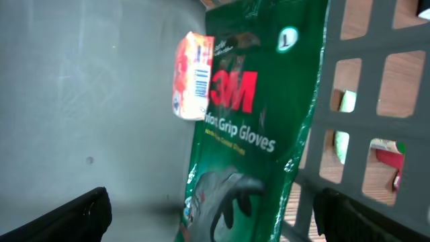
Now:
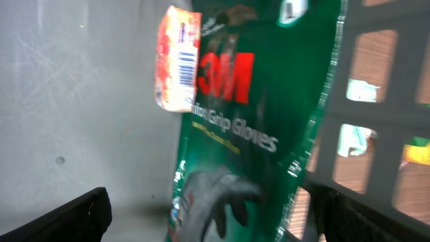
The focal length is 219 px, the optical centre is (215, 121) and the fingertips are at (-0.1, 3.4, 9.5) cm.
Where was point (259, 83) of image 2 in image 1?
[261, 96]
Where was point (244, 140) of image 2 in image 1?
[248, 143]
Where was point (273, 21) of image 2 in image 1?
[273, 48]
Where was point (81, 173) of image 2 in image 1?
[106, 172]
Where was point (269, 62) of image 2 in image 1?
[269, 79]
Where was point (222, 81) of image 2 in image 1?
[231, 94]
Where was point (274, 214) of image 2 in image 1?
[273, 205]
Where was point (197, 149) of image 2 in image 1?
[208, 153]
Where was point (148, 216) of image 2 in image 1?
[162, 215]
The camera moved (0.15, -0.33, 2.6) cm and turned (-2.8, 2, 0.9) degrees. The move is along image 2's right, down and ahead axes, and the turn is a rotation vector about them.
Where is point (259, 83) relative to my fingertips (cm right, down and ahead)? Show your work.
Match in image 1: (261, 96)
Lens distortion: small
Without the rotation = (261, 96) rotated by (2.8, -2, -0.9) degrees = (253, 85)
Parallax in x = 253 − 259 = -6 px, too small to triangulate
Estimated depth ≈ 11.4 cm
Right of the camera = (x − centre x) × depth ÷ focal length = (259 − 215) × 11.4 ÷ 219 = 2.3 cm
Down from the camera = (y − centre y) × depth ÷ focal length = (83 − 121) × 11.4 ÷ 219 = -2.0 cm
From the fingertips = (right, down, depth) − fingertips = (2.3, -2.0, 11.4) − (-0.1, 3.4, 9.5) = (2.4, -5.4, 1.9) cm
Between the fingers? no
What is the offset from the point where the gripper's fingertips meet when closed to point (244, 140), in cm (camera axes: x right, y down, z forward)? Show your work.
Match in image 1: (248, 143)
Lens distortion: small
Without the rotation = (248, 143) rotated by (2.8, -2, -0.9) degrees = (240, 132)
Parallax in y = 132 − 140 = -8 px, too small to triangulate
Estimated depth ≈ 12.5 cm
Right of the camera = (x − centre x) × depth ÷ focal length = (244 − 215) × 12.5 ÷ 219 = 1.7 cm
Down from the camera = (y − centre y) × depth ÷ focal length = (140 − 121) × 12.5 ÷ 219 = 1.1 cm
From the fingertips = (right, down, depth) − fingertips = (1.7, 1.1, 12.5) − (-0.1, 3.4, 9.5) = (1.8, -2.3, 3.0) cm
Between the fingers? no
